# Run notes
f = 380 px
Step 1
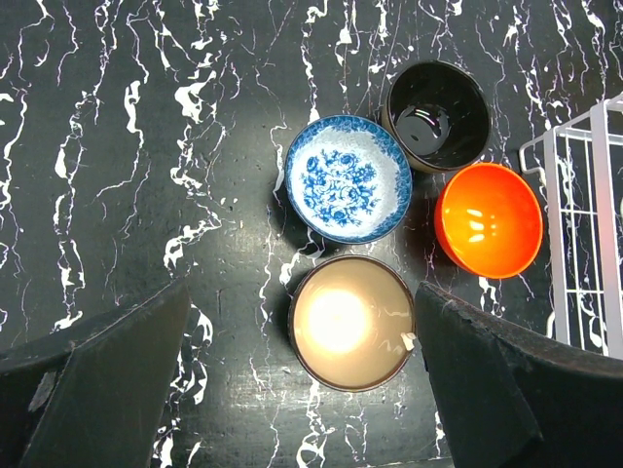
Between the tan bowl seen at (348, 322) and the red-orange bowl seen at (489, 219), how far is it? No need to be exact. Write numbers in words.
Nineteen centimetres
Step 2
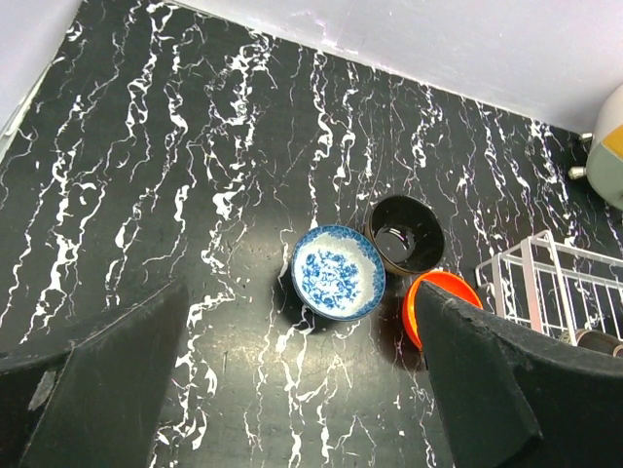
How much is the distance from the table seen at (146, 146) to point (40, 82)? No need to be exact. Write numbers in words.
Sixteen centimetres
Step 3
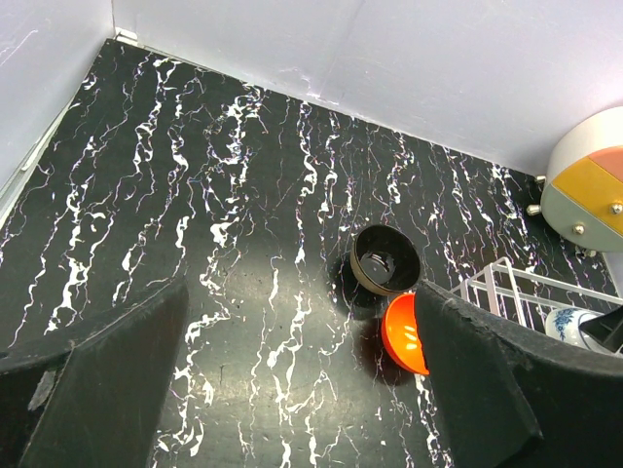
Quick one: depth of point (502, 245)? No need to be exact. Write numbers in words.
Seventy-five centimetres
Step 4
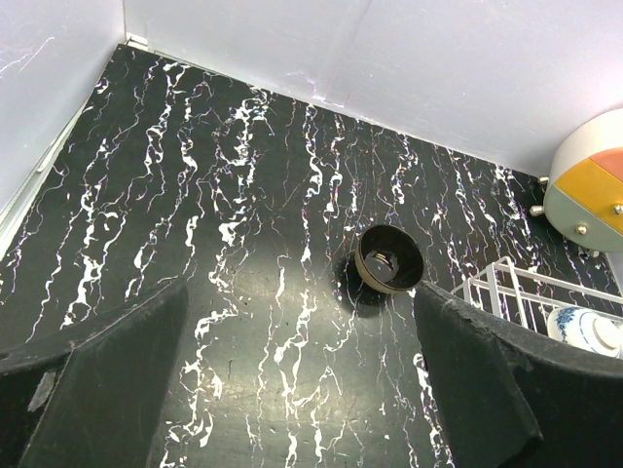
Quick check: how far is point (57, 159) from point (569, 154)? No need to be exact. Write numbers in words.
Ninety-two centimetres
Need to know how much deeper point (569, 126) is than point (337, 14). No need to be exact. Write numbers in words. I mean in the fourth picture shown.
Fifteen centimetres
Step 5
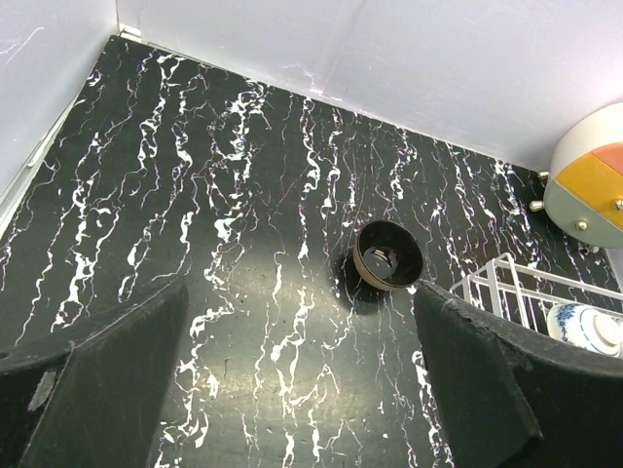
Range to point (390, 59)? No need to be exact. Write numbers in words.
Seventy-one centimetres
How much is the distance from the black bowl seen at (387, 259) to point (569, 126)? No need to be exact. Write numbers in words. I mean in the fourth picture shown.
Fifty-five centimetres
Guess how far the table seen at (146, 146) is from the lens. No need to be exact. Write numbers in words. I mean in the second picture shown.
Fifty centimetres
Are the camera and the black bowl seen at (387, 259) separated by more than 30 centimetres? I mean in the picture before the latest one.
Yes
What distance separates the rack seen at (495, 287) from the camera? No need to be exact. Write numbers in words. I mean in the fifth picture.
Fifty-five centimetres
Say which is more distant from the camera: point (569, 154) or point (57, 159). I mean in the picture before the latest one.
Point (569, 154)
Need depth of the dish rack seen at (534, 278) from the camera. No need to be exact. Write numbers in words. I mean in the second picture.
Forty-six centimetres
